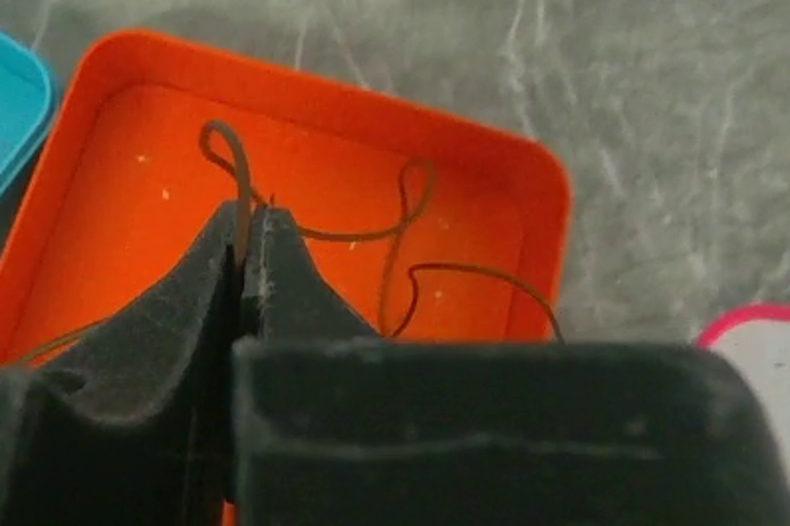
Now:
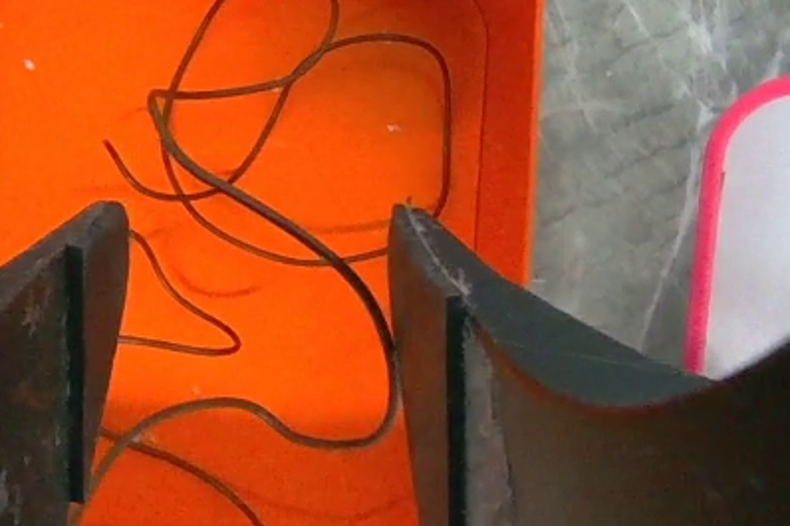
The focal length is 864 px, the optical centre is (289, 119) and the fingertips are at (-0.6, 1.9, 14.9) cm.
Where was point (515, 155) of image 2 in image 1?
[534, 328]
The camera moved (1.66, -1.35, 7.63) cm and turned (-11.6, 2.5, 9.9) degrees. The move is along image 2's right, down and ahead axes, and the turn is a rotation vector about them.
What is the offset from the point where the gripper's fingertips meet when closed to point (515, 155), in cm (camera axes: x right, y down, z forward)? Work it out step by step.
Same point in image 1: (534, 328)
Lens distortion: small
Without the rotation = (534, 328) rotated by (11.6, -2.5, -9.9) degrees = (505, 109)
Disparity in y = 109 - 155 = -46 px
Pixels from centre = 109 - 119 = -10 px
Depth = (focal length * move down - pixels from centre * move ahead) / disparity = (864 * (-1.35) - (-10) * 7.63) / (-46) = (-1166.4 - (-76.3)) / (-46) = -1090.1 / (-46) = 23.7 cm
Right of the camera = (x - centre x) * depth / focal length = (515 - 289) * 23.7 / 864 = 6.2 cm
Down from the camera = (y - centre y) * depth / focal length = (155 - 119) * 23.7 / 864 = 1.0 cm
From the fingertips = (right, down, depth) - fingertips = (6.2, 1.0, 23.7) - (-0.6, 1.9, 14.9) = (6.8, -0.9, 8.8) cm
Between the fingers? no
